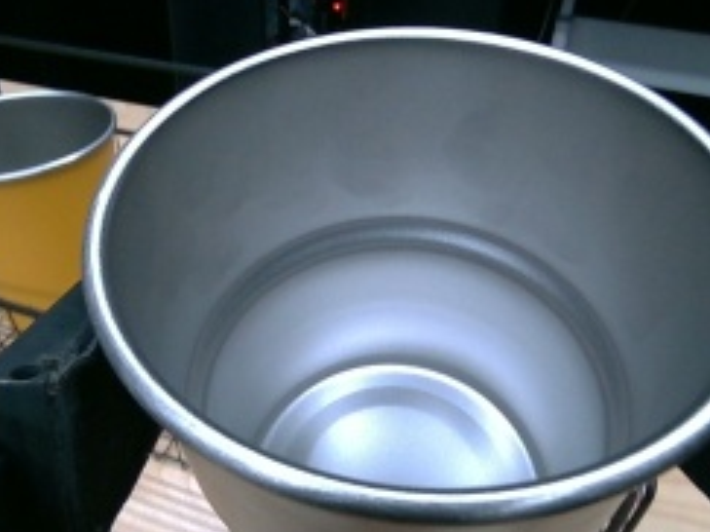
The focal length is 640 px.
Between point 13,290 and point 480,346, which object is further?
point 13,290

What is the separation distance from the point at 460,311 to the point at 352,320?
2.0cm

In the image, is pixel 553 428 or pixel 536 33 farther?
pixel 536 33

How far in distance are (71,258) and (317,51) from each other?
224 millimetres

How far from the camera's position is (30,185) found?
0.24 m

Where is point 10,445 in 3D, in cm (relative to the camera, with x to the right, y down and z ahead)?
(-3.5, 1.8, 6.4)

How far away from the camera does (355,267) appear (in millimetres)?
115

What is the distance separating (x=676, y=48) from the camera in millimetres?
1558

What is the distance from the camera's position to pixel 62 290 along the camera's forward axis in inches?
11.14

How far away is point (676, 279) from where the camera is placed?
8.2cm

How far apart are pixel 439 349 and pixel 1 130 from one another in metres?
0.27

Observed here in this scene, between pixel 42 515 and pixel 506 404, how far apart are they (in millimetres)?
80

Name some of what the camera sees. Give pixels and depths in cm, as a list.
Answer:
- orange cup (21, 188): 24.5 cm
- silver cup (433, 320): 12.2 cm

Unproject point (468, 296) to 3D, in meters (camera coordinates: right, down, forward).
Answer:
(0.021, 0.006, 0.117)

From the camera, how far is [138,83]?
144.6cm

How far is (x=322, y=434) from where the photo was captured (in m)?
0.12

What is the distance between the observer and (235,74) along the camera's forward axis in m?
0.09
